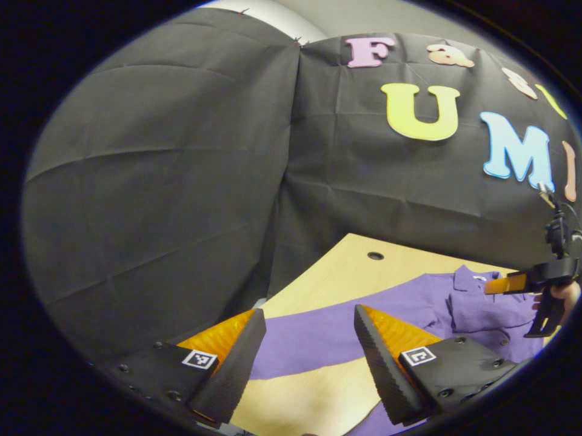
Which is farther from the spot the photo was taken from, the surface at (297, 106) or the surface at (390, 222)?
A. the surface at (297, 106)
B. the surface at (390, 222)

A.

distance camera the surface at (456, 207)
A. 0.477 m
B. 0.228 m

B.

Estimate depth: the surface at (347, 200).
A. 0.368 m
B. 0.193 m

A.

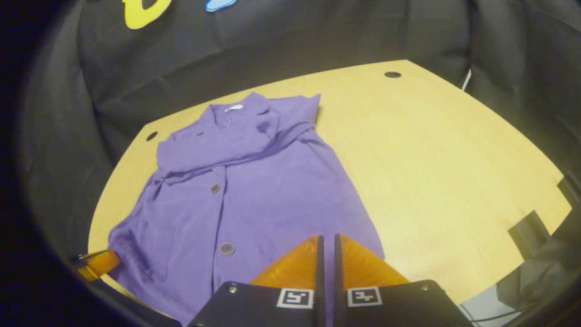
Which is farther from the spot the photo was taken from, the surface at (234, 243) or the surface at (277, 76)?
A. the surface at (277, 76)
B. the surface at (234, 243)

A.

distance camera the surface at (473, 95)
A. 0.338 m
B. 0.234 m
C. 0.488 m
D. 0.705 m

C.

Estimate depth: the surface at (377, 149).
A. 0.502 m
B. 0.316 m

B.

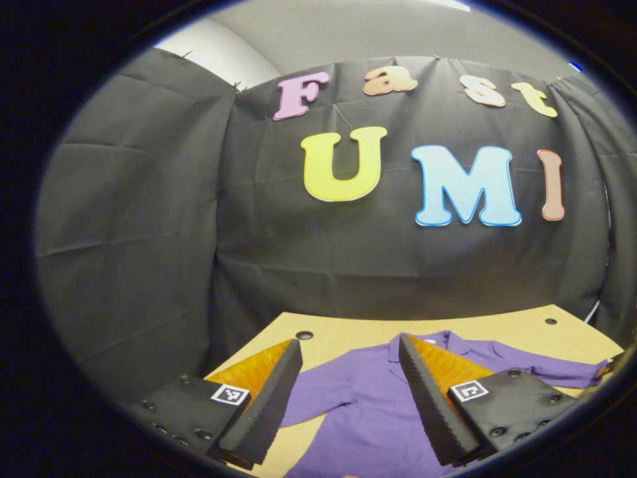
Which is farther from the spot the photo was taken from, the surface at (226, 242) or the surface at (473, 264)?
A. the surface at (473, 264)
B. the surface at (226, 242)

B.

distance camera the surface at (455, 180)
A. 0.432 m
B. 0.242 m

B.

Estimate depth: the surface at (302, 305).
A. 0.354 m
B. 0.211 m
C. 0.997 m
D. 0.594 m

A.

